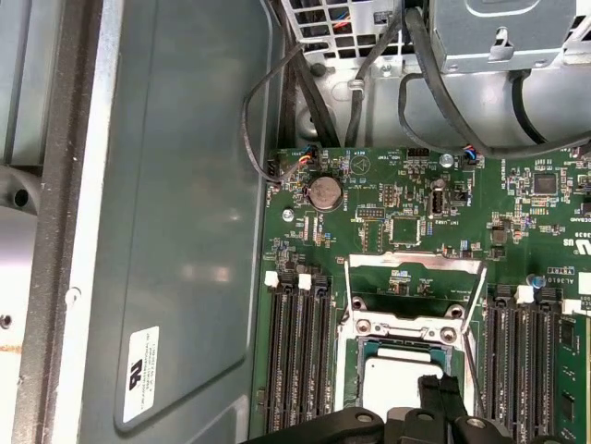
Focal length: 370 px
1. What's the camera's distance to the spot at x=419, y=180, in cm? Round it. Just the number.
21
2. Say how far the spot at x=154, y=174 is from the spot at x=419, y=180. [cm] Round it. Just the number.
15
3. Which is closer: the spot at x=154, y=174, the spot at x=508, y=317?
spot at x=154, y=174
4. Find the real distance, not the image one, between the spot at x=277, y=141 and the spot at x=508, y=317. [cm] Round it. Just the number.
17
5. So which is further, the spot at x=498, y=226 or the spot at x=277, y=141?
spot at x=277, y=141
6. How far from the camera would you say the spot at x=535, y=51 is, in cm? Round it. Just the number.
13
7. Estimate the camera's range to the spot at x=440, y=358. [cm] Round it. Just the number.
20
8. how far between the spot at x=498, y=226 and the spot at x=440, y=358
[cm] Round it. Just the number.
8
